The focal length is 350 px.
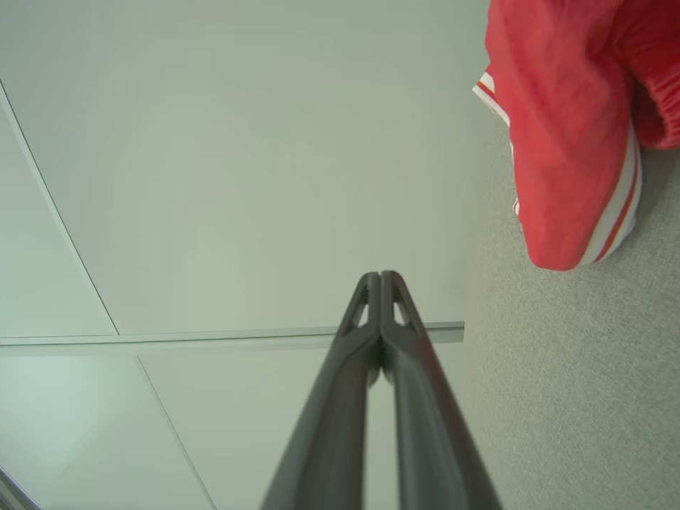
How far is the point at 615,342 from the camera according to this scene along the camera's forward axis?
6.43 inches

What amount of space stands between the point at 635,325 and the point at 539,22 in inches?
5.47

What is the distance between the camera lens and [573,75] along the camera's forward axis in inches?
4.13

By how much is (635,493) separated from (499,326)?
0.144 m

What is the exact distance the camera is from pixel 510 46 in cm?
12.1

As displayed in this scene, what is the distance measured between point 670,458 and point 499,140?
0.227 meters

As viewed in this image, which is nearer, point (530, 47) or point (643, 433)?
point (530, 47)

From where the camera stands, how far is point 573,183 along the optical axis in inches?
5.13

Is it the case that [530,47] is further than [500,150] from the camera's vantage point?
No

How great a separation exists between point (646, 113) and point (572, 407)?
16.9cm

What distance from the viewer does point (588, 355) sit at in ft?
0.599

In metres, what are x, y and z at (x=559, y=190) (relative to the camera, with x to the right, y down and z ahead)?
(0.090, -0.026, 0.137)

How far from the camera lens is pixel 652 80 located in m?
0.099

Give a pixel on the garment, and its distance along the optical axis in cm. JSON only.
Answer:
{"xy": [574, 128], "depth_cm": 11.7}

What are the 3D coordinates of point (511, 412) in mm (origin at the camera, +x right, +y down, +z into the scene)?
(141, 131, 278)

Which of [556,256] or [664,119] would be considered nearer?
[664,119]

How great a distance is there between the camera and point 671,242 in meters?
0.130

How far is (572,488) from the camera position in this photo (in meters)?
0.205
